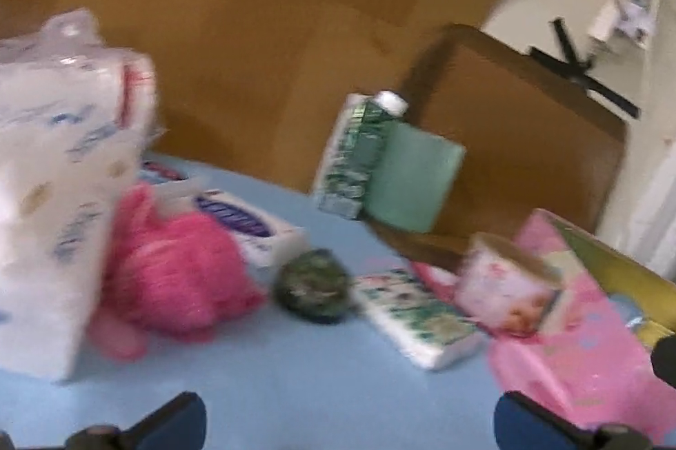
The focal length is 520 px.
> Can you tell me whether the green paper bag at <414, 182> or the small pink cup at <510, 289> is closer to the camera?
The small pink cup
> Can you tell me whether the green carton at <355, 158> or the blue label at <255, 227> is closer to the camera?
The blue label
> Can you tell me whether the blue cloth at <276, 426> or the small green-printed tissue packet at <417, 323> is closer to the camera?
The blue cloth
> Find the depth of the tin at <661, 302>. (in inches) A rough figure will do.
23 in
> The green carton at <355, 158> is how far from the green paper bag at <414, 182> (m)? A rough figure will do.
0.06 m
